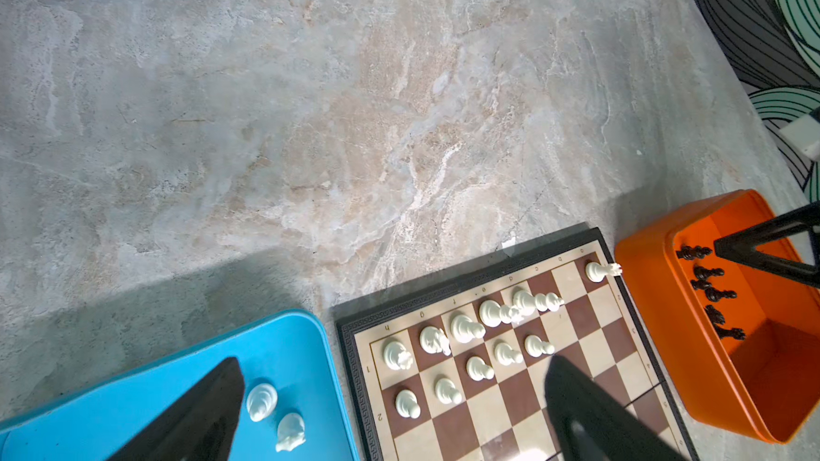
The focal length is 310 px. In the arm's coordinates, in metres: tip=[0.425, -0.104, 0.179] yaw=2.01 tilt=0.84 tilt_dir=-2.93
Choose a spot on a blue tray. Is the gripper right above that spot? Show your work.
Blue tray: pixel (82, 427)
Where the gripper would land: (341, 335)
Error right in the picture ≈ -0.153 m
Error up in the picture ≈ -0.046 m
Picture right, in the arm's axes = (cos(yaw), sin(yaw)) = (cos(2.01), sin(2.01)) = (-0.425, 0.905)
Picture up, in the arm's axes = (-sin(yaw), cos(yaw)) = (-0.905, -0.425)
Move = error right × picture right + error up × picture up = -0.153 × (-0.425, 0.905) + (-0.046) × (-0.905, -0.425) = (0.107, -0.119) m
New position = tip + move = (0.425, -0.104) + (0.107, -0.119) = (0.532, -0.223) m
Length of the move = √(0.107² + (-0.119)²) = 0.160 m
Lined up (within 0.02 m)? 0.160 ≥ 0.02, so no
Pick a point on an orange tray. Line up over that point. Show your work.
Orange tray: pixel (736, 394)
Where the gripper would land: (341, 335)
Error right in the picture ≈ 0.344 m
Error up in the picture ≈ -0.050 m
Picture right, in the arm's axes = (cos(yaw), sin(yaw)) = (cos(2.01), sin(2.01)) = (-0.425, 0.905)
Picture up, in the arm's axes = (-sin(yaw), cos(yaw)) = (-0.905, -0.425)
Move = error right × picture right + error up × picture up = 0.344 × (-0.425, 0.905) + (-0.050) × (-0.905, -0.425) = (-0.101, 0.333) m
New position = tip + move = (0.425, -0.104) + (-0.101, 0.333) = (0.324, 0.229) m
Length of the move = √((-0.101)² + 0.333²) = 0.348 m
Lined up before the move (within 0.02 m)? 0.348 ≥ 0.02, so no
